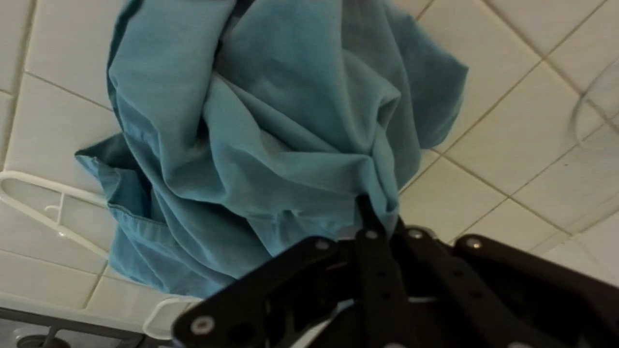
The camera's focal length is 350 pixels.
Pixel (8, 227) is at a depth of 35.5 cm.
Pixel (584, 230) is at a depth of 44.3 cm.
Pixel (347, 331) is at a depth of 8.5 cm.
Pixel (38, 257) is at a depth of 38.7 cm.
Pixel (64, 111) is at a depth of 28.2 cm.
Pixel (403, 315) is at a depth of 8.0 cm.
